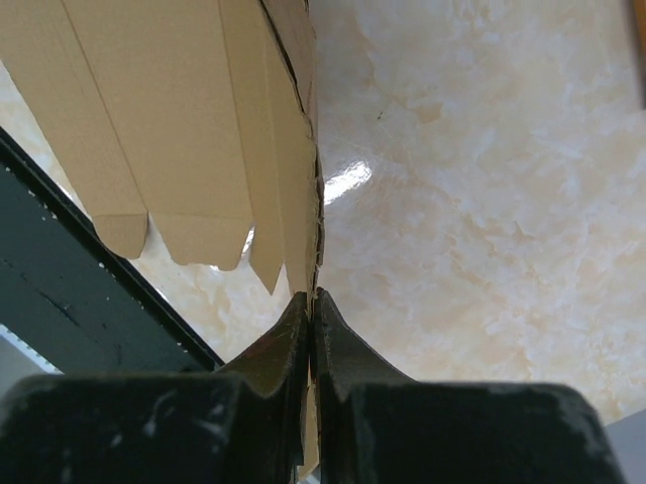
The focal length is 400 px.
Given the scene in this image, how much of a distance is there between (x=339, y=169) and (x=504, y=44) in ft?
0.490

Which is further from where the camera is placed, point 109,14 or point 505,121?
point 505,121

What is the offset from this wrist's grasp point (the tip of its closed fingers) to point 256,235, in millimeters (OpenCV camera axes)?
(-49, -28, 170)

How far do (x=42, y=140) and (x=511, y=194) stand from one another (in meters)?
0.376

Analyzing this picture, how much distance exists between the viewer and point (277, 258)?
1.070 ft

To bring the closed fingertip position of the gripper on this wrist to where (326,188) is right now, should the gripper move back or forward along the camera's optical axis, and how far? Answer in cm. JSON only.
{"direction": "forward", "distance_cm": 17.4}

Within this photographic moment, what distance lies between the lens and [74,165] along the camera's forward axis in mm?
291

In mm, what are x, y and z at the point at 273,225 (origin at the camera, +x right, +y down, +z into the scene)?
(-39, -16, 313)

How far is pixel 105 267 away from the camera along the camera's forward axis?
0.343 meters

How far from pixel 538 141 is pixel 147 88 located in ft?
0.965

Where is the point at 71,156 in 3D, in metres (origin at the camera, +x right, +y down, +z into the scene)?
(-0.184, -0.065, 0.287)

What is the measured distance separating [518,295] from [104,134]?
1.233 feet

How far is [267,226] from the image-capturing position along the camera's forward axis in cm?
31.3

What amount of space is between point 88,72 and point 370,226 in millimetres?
232

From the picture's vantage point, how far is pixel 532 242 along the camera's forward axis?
1.155 ft

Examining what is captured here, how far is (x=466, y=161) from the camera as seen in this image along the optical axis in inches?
12.56

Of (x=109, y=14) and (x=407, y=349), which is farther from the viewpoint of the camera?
(x=407, y=349)

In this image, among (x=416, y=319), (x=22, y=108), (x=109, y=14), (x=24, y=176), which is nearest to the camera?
(x=109, y=14)

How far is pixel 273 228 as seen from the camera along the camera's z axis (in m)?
0.314

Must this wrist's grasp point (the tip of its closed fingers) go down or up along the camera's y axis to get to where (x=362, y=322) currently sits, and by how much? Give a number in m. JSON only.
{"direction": "down", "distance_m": 0.053}

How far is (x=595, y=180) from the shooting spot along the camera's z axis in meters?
0.330

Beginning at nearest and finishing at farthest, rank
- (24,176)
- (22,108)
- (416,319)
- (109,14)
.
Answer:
(109,14) → (22,108) → (24,176) → (416,319)

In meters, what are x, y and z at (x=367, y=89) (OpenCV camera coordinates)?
(0.033, -0.116, 0.293)

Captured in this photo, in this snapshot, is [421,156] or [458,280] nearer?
[421,156]

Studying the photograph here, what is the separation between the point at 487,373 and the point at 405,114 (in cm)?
28.3

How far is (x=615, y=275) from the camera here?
0.371 meters

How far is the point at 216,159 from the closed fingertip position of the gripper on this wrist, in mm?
175
